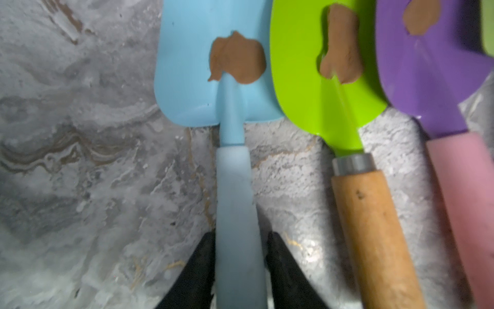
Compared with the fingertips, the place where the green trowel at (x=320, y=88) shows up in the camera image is higher.
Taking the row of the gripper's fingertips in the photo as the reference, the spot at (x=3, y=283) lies below it.
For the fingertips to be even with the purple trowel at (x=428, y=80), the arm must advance 1.2 inches.
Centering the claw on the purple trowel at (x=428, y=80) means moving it 3.7 inches to the right and 3.0 inches up.
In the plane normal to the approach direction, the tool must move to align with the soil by 0.1 inches to the left and 3.3 inches up.
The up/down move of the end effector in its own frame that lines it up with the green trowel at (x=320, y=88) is 2.9 inches up.
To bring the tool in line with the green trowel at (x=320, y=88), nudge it right.
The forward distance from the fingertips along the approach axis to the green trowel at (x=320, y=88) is 1.1 inches.
